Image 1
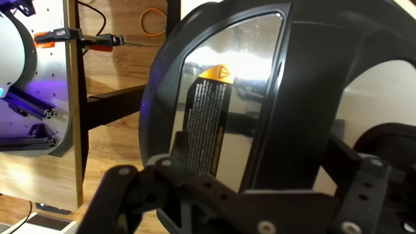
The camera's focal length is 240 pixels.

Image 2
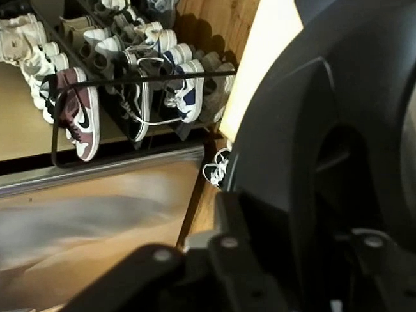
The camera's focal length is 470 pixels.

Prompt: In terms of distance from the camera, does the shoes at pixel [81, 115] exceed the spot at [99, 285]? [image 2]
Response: Yes.

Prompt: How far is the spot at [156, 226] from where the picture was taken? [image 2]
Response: About 2056 mm.

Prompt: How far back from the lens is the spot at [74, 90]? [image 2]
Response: About 1421 mm.

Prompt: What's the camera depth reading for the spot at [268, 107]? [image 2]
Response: About 159 mm.

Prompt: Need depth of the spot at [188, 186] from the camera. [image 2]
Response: About 1964 mm.

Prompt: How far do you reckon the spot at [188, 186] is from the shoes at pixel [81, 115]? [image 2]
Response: About 658 mm.

